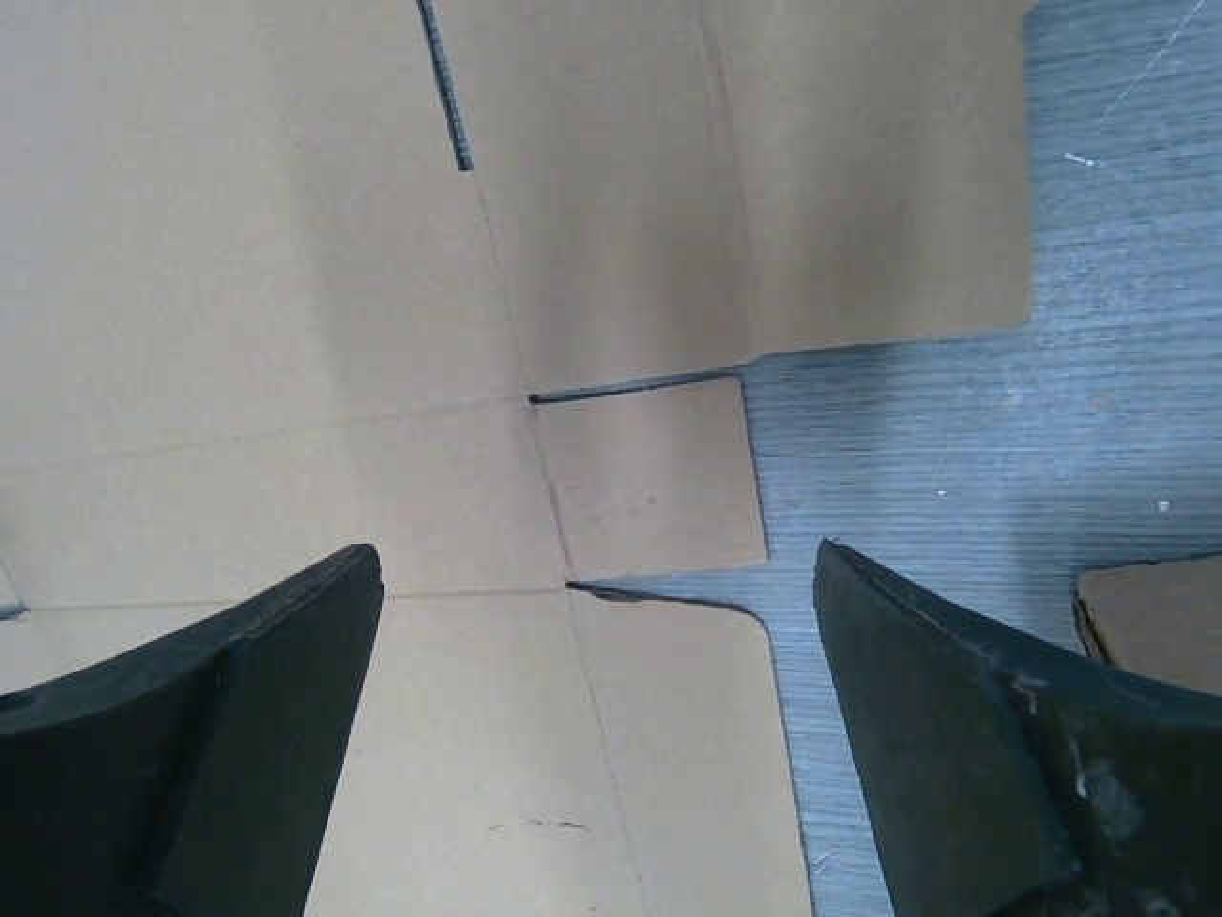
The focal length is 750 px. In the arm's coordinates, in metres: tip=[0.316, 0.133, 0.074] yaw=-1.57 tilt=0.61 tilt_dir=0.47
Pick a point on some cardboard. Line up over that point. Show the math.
Cardboard: at (1148, 616)
Spot straight below the gripper: (661, 460)
Error right in the picture ≈ 0.114 m
Error up in the picture ≈ -0.018 m
Picture right, in the arm's axes = (cos(yaw), sin(yaw)) = (cos(-1.57), sin(-1.57)) = (0.001, -1.000)
Picture up, in the arm's axes = (-sin(yaw), cos(yaw)) = (1.000, 0.001)
Move = error right * picture right + error up * picture up = 0.114 * (0.001, -1.000) + (-0.018) * (1.000, 0.001) = (-0.018, -0.114) m
Target = tip + move = (0.316, 0.133) + (-0.018, -0.114) = (0.298, 0.019) m
Length of the move = sqrt((-0.018)^2 + (-0.114)^2) = 0.115 m
Already lined up (within 0.02 m)? 0.115 >= 0.02, so no
